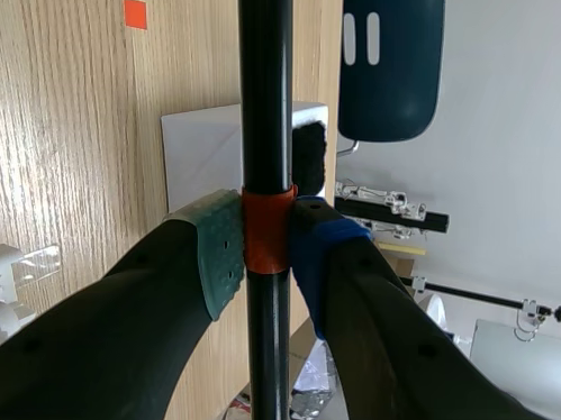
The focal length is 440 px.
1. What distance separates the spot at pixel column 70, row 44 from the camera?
0.3m
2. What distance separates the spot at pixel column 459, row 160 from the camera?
2.0m
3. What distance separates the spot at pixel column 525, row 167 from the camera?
1.8m
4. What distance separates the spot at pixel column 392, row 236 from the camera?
2.3m
